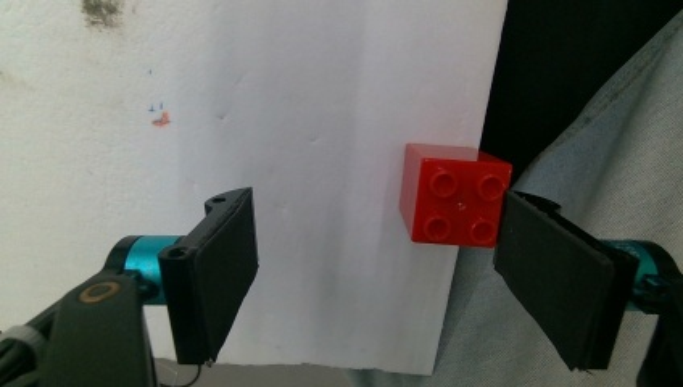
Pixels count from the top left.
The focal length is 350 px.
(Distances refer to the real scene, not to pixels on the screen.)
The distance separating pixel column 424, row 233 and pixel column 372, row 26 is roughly 89 millimeters.
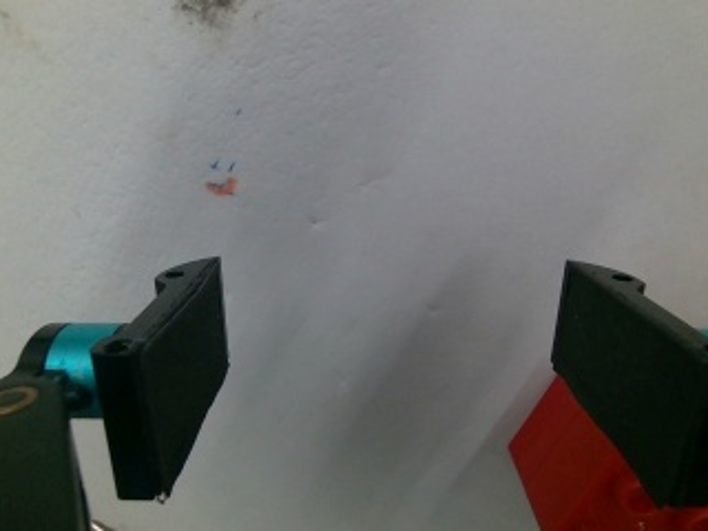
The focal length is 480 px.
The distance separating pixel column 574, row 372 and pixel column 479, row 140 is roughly 65 millimeters.
